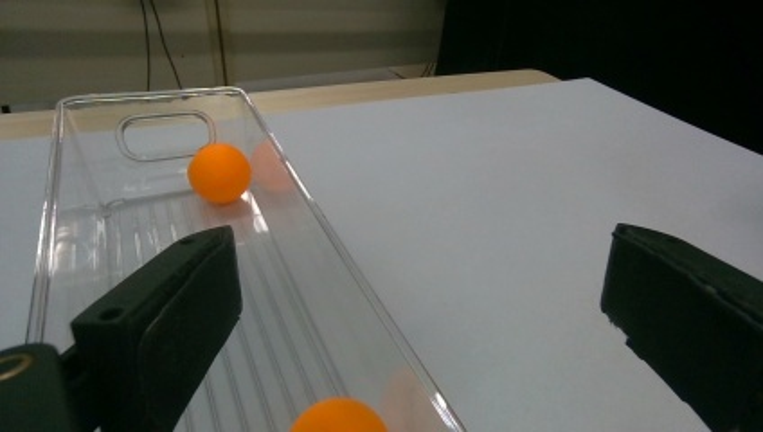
The camera's distance to the orange ball at x=218, y=168 comes out to 25 cm.
Width-wise, the orange ball at x=218, y=168 comes in at 4 cm.
